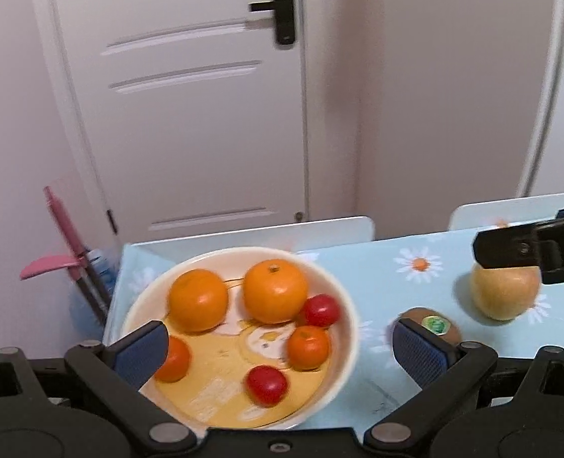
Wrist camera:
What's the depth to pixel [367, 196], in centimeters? Pixel [367, 196] sits about 134.6 cm away.
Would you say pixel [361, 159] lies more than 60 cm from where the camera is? Yes.
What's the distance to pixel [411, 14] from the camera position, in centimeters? The camera is 75.3 cm from pixel [411, 14].
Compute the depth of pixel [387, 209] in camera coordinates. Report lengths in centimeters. About 116.7 cm from the camera.
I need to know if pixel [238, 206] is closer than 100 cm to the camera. No.
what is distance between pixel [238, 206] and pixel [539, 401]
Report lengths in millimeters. Just about 1406 mm.
